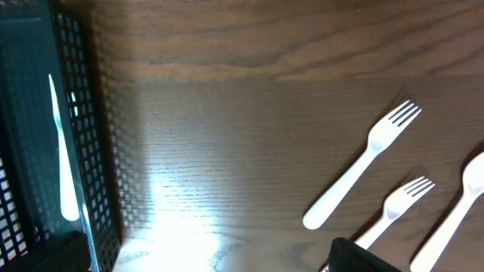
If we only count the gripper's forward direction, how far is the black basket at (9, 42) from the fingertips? 0.221m
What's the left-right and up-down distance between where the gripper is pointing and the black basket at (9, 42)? 0.197m to the left; 0.058m up
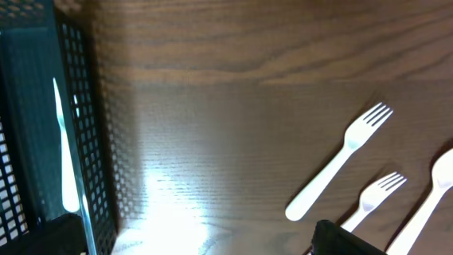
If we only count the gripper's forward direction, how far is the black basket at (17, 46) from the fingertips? 0.223m
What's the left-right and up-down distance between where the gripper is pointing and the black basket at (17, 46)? 0.196m to the left; 0.050m up
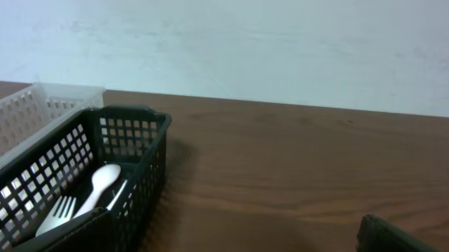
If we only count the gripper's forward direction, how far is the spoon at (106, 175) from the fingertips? 0.227m
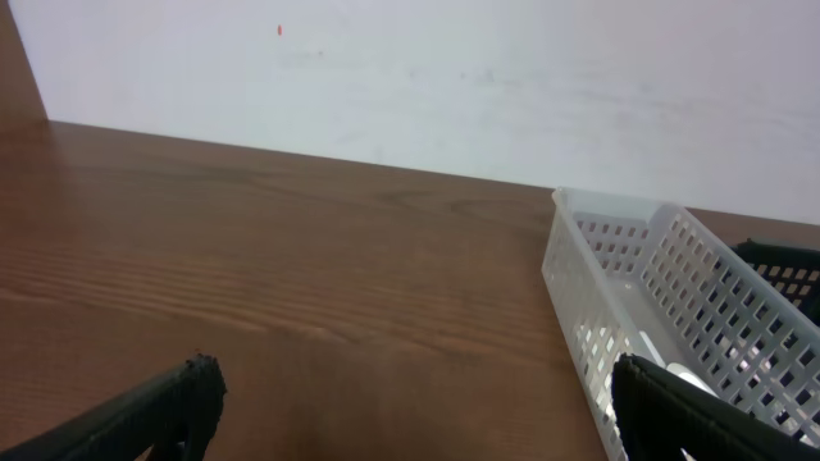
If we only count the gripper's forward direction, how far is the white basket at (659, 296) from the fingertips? 0.260m
